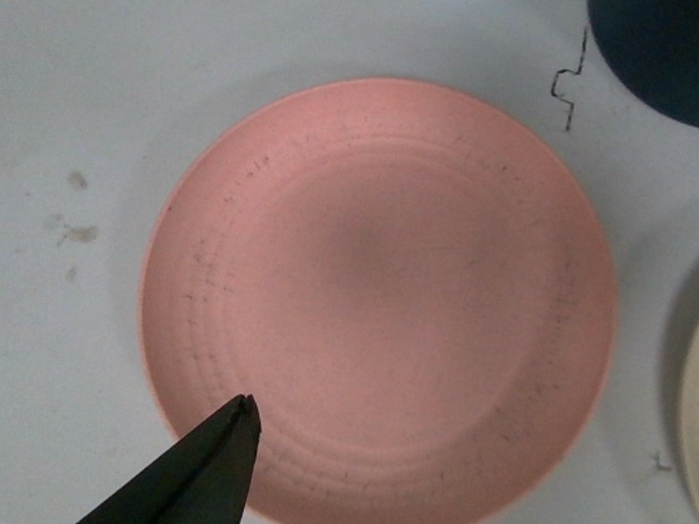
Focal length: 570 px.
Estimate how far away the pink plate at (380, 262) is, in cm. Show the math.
Actual size: about 22.5 cm
Opposite edges: (213, 144), (546, 470)
Apparent size = sqrt((546 - 213)^2 + (470 - 144)^2) = 466 px
Distance from the camera = focal length * actual size / apparent size = 570 * 22.5 / 466 = 27.5 cm
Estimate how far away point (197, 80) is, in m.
0.323
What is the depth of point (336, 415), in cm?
27.9
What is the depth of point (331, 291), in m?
0.292
